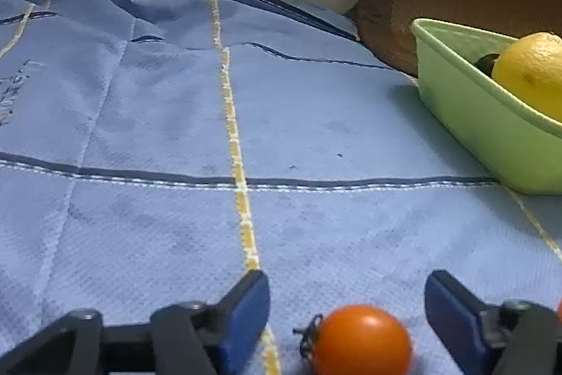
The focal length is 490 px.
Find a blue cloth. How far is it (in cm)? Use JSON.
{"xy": [79, 180], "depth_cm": 18.5}
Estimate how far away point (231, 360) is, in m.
0.10
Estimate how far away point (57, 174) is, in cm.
18.3
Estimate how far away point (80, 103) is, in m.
0.23
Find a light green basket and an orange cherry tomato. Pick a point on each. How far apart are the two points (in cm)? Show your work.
Light green basket: pixel (535, 153), depth ≈ 26.0 cm
Orange cherry tomato: pixel (359, 350), depth ≈ 13.6 cm
Offset in the image plane ≈ 11.6 cm
Depth offset = 26.0 − 13.6 = 12.4 cm
Total distance = √(offset in the image plane² + depth offset²) = √(11.6² + 12.4²) = 17.0 cm
